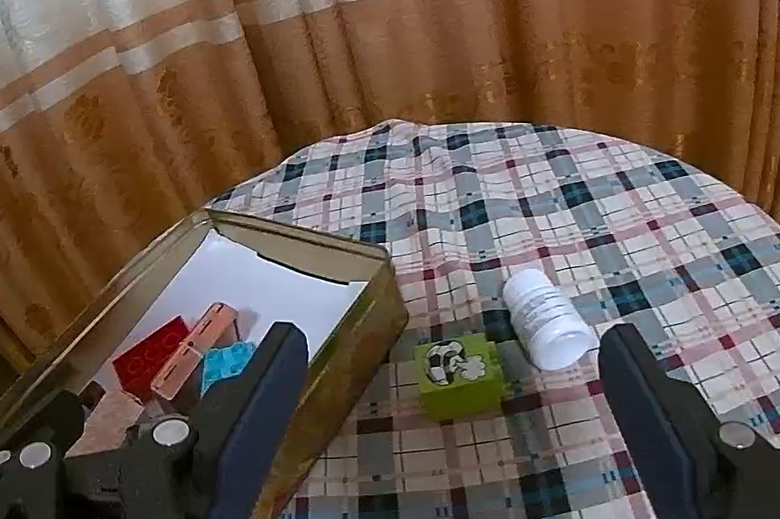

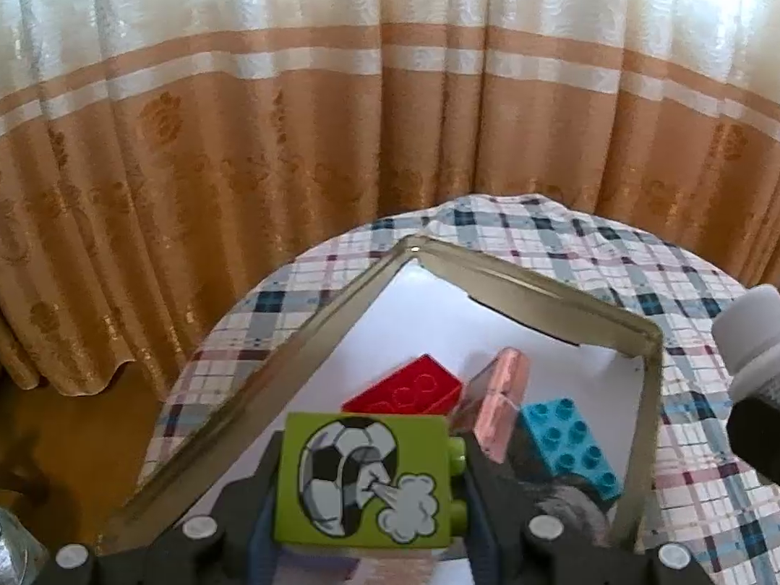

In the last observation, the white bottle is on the right.
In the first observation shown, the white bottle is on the right.
